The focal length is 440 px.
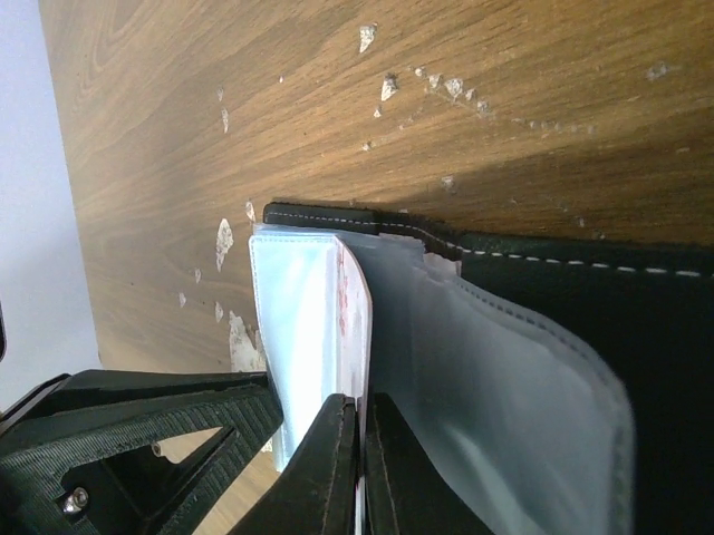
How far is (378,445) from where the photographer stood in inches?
2.80

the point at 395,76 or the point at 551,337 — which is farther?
the point at 395,76

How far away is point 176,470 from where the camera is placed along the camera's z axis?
166 mm

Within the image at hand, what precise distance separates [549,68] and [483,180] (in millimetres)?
23

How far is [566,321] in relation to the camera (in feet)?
0.24

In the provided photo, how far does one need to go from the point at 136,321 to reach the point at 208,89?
0.746ft

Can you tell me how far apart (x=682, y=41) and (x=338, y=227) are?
0.08 m

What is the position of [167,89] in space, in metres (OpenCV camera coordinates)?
(-0.095, -0.089, 0.215)

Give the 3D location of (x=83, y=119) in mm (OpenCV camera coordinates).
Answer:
(-247, -134, 388)

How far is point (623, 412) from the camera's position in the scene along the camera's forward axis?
6.7 centimetres

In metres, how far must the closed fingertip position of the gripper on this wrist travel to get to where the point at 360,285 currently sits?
0.03

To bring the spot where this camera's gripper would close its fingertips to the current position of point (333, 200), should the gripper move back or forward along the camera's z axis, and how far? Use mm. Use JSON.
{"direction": "forward", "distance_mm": 31}

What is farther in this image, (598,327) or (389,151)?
(389,151)

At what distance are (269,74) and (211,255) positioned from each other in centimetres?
9.3

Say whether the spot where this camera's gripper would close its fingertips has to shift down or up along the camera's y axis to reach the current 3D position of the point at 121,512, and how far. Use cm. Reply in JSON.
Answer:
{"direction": "down", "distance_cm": 4.6}

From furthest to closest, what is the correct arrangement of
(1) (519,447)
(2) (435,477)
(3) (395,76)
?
(3) (395,76) > (1) (519,447) > (2) (435,477)

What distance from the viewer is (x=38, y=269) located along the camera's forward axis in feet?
1.69

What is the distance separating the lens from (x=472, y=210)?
0.09 meters

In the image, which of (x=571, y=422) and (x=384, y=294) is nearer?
(x=571, y=422)

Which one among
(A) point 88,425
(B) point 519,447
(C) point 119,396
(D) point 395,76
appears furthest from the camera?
(C) point 119,396

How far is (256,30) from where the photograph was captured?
145mm

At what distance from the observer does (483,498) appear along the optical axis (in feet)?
0.29

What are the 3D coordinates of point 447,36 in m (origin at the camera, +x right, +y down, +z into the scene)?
(0.018, -0.048, 0.089)

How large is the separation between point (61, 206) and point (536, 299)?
0.60 metres

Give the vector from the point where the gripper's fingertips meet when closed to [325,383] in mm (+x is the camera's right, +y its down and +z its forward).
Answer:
(-10, -1, 26)

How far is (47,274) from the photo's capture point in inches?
20.43

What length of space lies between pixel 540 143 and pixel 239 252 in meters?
0.13
